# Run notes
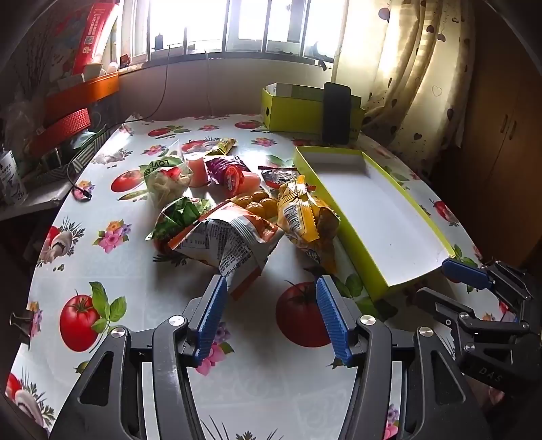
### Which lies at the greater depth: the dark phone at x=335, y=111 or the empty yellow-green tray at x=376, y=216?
The dark phone

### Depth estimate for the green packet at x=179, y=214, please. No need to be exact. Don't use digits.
Two hundred nine millimetres

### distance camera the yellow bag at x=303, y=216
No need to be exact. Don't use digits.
One hundred seventy-nine millimetres

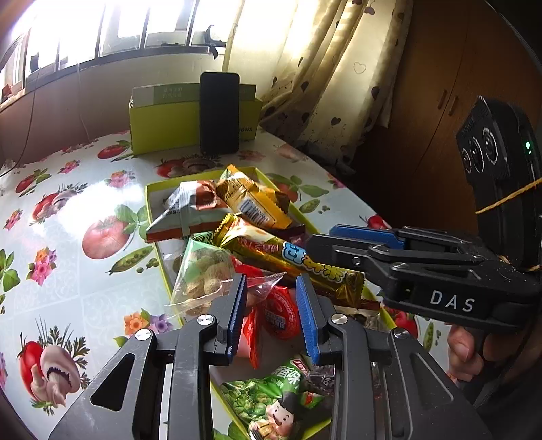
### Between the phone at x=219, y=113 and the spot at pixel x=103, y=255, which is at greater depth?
The phone at x=219, y=113

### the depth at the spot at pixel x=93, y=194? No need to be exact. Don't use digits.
Two hundred twenty-seven millimetres

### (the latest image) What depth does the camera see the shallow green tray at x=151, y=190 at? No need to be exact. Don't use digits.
Two hundred twelve millimetres

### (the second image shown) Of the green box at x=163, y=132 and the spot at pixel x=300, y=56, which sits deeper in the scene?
The spot at pixel x=300, y=56

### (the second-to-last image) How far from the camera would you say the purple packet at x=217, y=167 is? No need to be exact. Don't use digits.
Two hundred ninety-one millimetres

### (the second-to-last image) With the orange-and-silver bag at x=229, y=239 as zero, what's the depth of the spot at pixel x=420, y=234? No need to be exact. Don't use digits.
Ninety-four millimetres

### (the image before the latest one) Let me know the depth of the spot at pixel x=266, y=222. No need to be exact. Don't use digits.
One hundred eighty-eight millimetres

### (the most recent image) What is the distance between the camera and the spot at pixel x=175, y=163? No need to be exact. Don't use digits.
Three hundred twenty millimetres

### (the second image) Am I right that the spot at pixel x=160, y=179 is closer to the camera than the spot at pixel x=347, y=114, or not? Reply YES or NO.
YES

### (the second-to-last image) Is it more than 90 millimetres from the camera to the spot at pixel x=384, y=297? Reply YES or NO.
YES

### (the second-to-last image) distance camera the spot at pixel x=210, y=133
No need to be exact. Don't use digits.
Four hundred sixty-five millimetres

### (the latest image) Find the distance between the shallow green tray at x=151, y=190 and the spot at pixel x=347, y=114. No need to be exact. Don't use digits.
Eight hundred seventeen millimetres

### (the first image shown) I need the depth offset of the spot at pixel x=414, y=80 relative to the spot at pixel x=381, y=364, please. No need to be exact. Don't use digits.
Four hundred seventy-six millimetres

